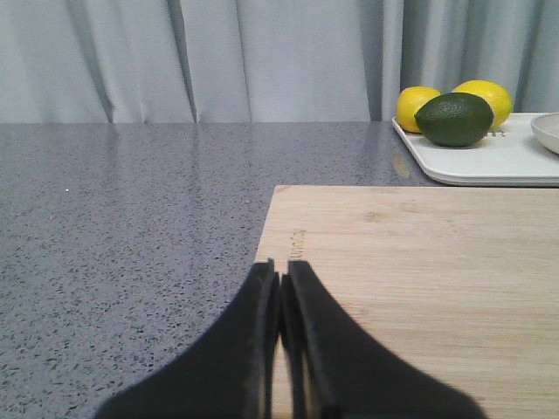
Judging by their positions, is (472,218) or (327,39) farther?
(327,39)

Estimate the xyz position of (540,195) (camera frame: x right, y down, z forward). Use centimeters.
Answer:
(21.4, 0.4, 35.5)

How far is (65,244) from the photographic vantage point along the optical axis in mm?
330

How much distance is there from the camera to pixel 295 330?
0.096 metres

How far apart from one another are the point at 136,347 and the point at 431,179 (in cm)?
32.6

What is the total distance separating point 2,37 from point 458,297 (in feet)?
2.336

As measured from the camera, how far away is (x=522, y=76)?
0.676m

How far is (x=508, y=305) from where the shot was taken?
0.738 feet

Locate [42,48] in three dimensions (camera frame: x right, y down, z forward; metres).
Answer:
(-0.356, -0.212, 0.646)

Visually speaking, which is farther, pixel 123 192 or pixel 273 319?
pixel 123 192

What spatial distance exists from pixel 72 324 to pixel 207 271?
0.277 ft

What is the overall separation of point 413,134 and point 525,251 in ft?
1.073

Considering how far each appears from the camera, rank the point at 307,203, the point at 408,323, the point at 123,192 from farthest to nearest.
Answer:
the point at 123,192
the point at 307,203
the point at 408,323

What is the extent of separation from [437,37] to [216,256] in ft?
1.707

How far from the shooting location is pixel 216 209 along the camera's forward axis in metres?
0.379

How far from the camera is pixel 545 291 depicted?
0.235m

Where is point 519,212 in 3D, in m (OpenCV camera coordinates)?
(0.180, 0.017, 0.325)

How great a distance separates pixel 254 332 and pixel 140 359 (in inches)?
6.29

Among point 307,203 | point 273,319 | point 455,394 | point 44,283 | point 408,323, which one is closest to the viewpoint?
point 455,394

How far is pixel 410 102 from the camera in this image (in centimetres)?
56.9

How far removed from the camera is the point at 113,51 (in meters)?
0.646

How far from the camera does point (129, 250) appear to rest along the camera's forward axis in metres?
0.316

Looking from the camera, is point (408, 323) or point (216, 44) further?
point (216, 44)
